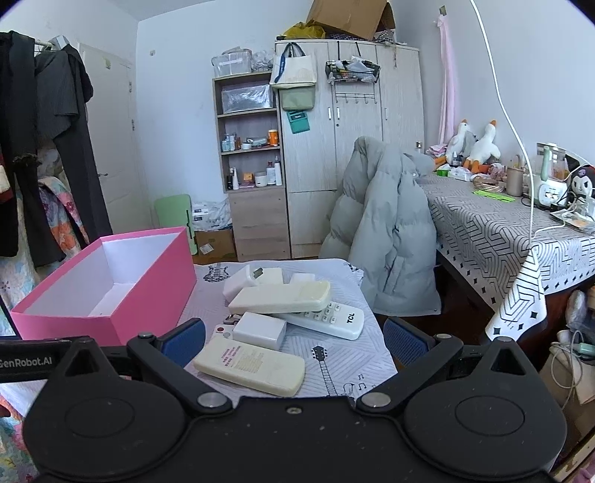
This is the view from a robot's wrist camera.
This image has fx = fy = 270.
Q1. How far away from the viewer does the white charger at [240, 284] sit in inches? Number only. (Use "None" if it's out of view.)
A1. 16.8

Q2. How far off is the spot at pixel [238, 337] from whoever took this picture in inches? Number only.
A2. 13.2

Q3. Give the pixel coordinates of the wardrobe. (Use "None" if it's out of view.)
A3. [316, 167]

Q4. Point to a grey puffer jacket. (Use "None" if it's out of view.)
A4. [383, 230]

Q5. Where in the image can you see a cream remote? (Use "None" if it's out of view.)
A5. [249, 366]

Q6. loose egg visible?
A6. no

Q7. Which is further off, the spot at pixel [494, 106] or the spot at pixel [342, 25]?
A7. spot at pixel [342, 25]

